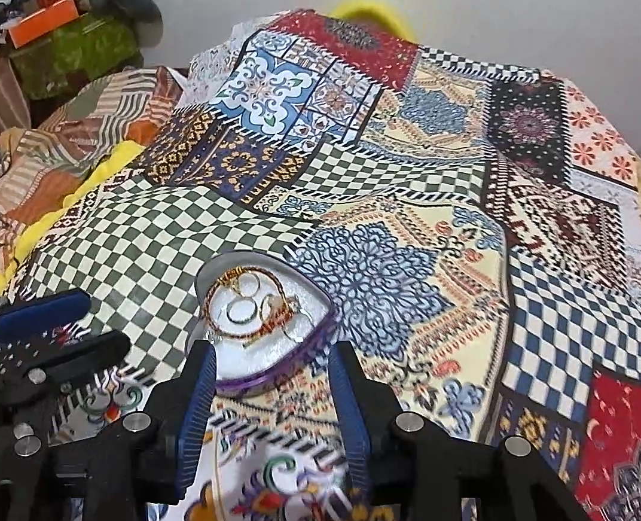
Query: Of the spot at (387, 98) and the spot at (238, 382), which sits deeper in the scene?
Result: The spot at (387, 98) is the farther one.
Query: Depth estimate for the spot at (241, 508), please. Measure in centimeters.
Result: Its depth is about 15.5 cm.
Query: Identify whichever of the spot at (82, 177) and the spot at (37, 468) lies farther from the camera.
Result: The spot at (82, 177) sits farther back.
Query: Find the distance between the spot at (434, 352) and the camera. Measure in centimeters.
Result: The depth is 21.9 cm.
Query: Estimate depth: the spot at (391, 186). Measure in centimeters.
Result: Looks like 36.2 cm.
